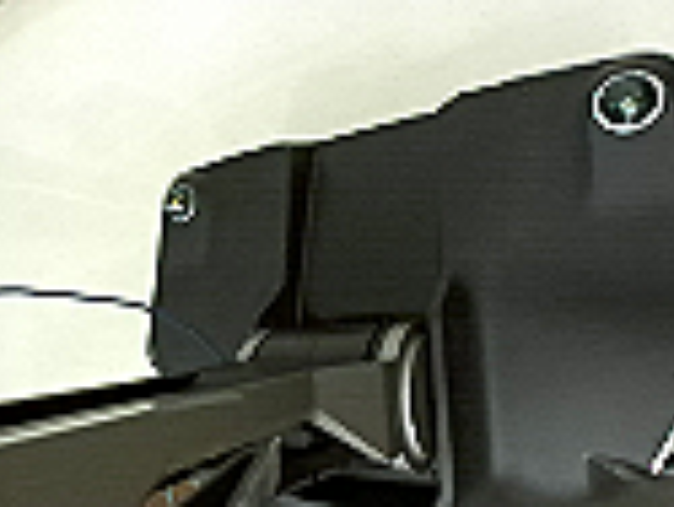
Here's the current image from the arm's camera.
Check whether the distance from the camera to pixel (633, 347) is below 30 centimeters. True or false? False.
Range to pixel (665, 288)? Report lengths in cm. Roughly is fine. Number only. 37
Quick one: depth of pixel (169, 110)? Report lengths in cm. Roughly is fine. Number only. 113
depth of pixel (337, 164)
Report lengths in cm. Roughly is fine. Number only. 62
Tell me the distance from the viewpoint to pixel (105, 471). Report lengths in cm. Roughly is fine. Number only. 19
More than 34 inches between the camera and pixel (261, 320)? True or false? False.
